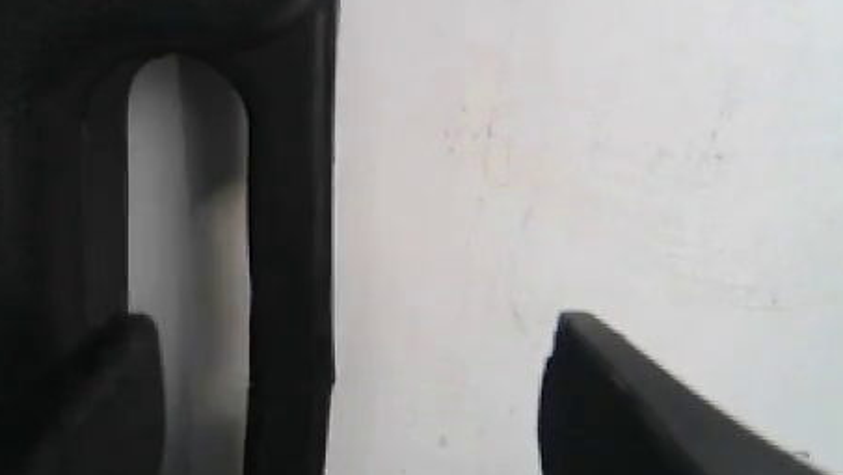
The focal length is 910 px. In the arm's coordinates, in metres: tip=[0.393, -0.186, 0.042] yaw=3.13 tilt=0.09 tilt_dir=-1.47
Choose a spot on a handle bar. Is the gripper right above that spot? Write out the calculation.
Handle bar: pixel (285, 254)
Going straight down, the gripper lands at: (354, 233)
Offset right in the picture ≈ -0.010 m
Offset up in the picture ≈ 0.015 m (measured in the arm's xy plane; from this camera angle, the point appears below the landing spot)
Picture right, in the arm's axes = (cos(yaw), sin(yaw)) = (cos(3.13), sin(3.13)) = (-1.000, 0.012)
Picture up, in the arm's axes = (-sin(yaw), cos(yaw)) = (-0.012, -1.000)
Move = offset right × picture right + offset up × picture up = -0.010 × (-1.000, 0.012) + 0.015 × (-0.012, -1.000) = (0.010, -0.015) m
Goal = tip + move = (0.393, -0.186) + (0.010, -0.015) = (0.403, -0.201) m
Length of the move = √(0.010² + (-0.015)²) = 0.018 m
Lined up (within 0.02 m)? 0.018 < 0.02, so yes
